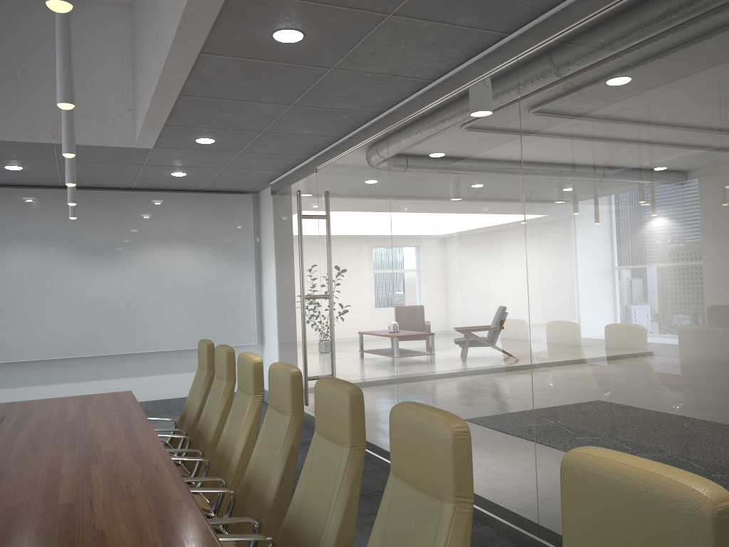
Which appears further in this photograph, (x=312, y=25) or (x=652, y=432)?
(x=312, y=25)

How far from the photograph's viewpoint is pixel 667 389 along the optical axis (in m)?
3.28

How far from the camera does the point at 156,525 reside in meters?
2.52

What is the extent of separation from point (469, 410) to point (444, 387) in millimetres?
387

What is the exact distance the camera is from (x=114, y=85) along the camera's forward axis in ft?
22.4

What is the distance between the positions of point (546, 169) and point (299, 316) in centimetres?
525

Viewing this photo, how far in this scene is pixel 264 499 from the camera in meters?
3.26

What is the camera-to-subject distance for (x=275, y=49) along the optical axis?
4.41 metres

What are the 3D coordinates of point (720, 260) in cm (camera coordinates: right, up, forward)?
(169, 6, 300)

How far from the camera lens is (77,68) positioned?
6.68 m

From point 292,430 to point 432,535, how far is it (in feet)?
4.99

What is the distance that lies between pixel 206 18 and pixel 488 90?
2042 millimetres

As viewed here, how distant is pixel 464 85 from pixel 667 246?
222cm

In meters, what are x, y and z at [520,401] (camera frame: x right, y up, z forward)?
(1.08, -0.89, 4.38)

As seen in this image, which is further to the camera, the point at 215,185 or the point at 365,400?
the point at 215,185

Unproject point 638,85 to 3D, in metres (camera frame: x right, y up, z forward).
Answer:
(1.48, 1.01, 3.40)

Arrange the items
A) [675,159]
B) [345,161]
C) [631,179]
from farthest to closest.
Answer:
[345,161] > [631,179] > [675,159]

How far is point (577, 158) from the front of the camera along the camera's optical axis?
3.83m

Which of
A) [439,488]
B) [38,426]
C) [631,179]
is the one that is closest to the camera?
[439,488]

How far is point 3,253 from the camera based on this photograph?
894cm

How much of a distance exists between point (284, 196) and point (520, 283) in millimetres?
5495

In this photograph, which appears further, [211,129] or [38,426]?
[211,129]

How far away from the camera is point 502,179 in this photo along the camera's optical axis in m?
4.51
